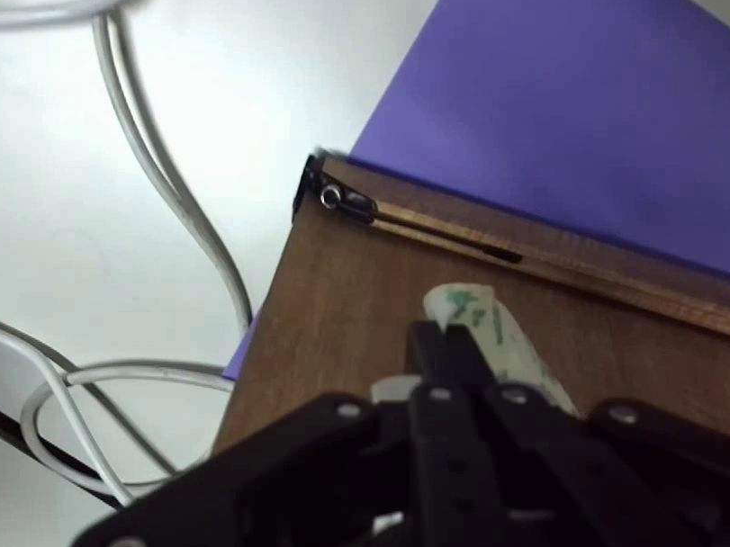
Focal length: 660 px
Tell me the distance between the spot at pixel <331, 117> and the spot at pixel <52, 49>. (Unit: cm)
Roughly 16.2 cm
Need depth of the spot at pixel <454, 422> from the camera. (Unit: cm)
Roughly 11.8 cm
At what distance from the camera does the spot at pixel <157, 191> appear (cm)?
Roughly 39.3 cm
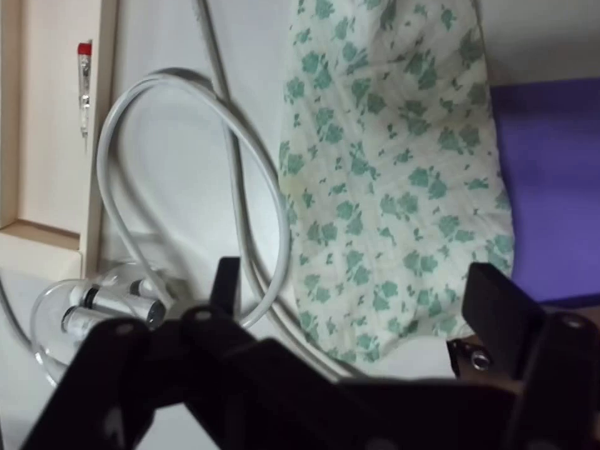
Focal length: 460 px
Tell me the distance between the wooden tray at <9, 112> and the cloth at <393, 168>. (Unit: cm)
Roughly 33.0 cm
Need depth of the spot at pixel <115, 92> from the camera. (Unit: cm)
Roughly 37.3 cm
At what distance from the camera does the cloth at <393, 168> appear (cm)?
Roughly 33.3 cm
